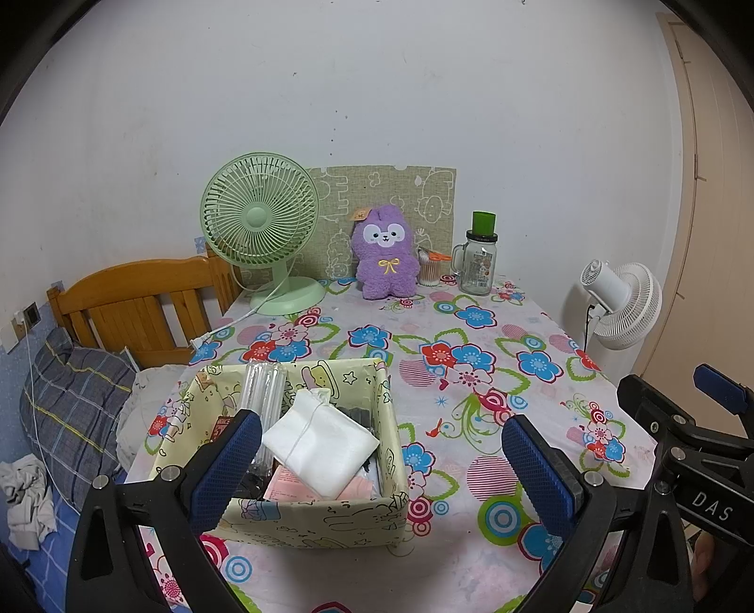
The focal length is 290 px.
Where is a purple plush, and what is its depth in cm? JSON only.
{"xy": [387, 257], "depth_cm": 60.4}
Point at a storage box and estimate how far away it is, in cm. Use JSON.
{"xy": [320, 521], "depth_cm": 16.0}
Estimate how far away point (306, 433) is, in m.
0.235
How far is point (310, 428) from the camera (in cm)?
23.8
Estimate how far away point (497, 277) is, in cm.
75.0
